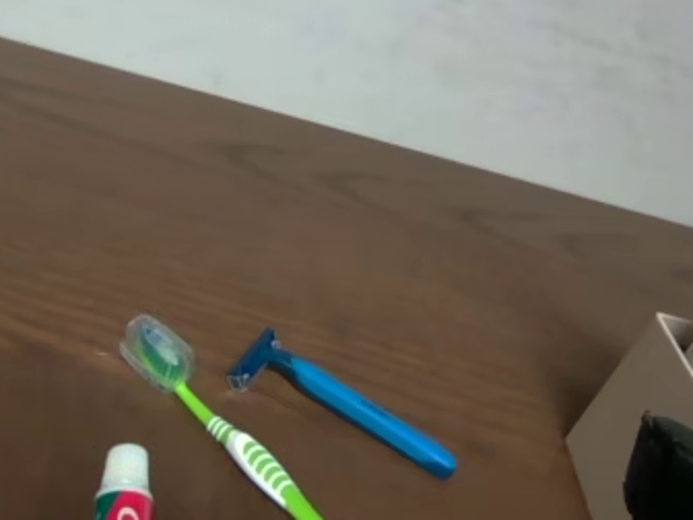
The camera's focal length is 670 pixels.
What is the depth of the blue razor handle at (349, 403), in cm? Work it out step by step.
True size ≈ 10.1 cm
Edge pixels: (273, 355), (452, 469)
Apparent size = √((452 - 273)² + (469 - 355)²) = 212 px
Distance = focal length · true size / apparent size = 670 · 10.1 / 212 = 31.9 cm
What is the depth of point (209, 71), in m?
0.604
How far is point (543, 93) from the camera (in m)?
0.596
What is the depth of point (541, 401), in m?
0.382
